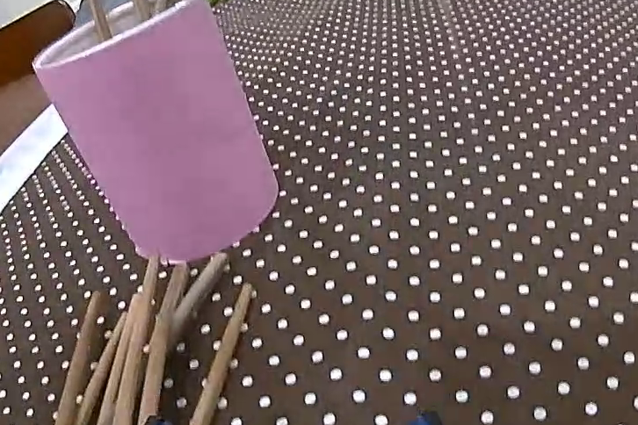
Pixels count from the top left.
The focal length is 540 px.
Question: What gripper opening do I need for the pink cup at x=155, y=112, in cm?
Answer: 7.5

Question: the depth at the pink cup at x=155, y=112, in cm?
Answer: 20.3

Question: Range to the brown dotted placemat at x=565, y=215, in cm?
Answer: 20.4

